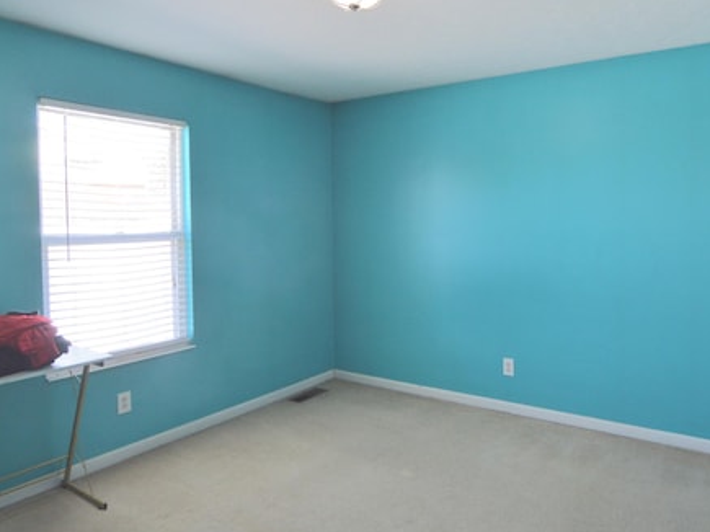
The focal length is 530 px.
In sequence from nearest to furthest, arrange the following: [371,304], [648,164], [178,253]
[648,164], [178,253], [371,304]

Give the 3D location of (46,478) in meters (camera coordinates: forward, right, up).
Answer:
(3.07, -1.60, -1.11)

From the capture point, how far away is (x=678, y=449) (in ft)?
10.1

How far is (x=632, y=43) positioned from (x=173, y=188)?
2.98 metres

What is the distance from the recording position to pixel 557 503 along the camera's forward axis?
2.60 meters

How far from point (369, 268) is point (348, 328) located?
1.96 ft

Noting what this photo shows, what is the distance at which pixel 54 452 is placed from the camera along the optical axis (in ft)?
10.2

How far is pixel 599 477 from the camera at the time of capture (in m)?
2.81

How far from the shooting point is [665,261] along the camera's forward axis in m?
3.08

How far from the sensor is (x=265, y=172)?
4.14m

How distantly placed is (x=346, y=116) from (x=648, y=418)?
3.26 meters

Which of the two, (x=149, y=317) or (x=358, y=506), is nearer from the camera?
(x=358, y=506)

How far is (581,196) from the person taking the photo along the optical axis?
3.37m

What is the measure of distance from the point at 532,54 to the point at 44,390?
336 centimetres

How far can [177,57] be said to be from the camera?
341cm

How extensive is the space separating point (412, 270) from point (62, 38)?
271 centimetres

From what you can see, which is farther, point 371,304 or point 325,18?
point 371,304

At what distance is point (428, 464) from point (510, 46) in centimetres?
249

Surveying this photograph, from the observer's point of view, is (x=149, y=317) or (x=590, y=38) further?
(x=149, y=317)

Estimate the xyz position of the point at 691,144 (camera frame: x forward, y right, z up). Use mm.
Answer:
(2933, 1995, 720)

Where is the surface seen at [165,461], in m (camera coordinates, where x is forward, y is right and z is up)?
(3.36, -1.10, -1.14)

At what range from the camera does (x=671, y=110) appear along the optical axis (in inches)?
117

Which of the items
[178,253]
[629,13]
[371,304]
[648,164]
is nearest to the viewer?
[629,13]
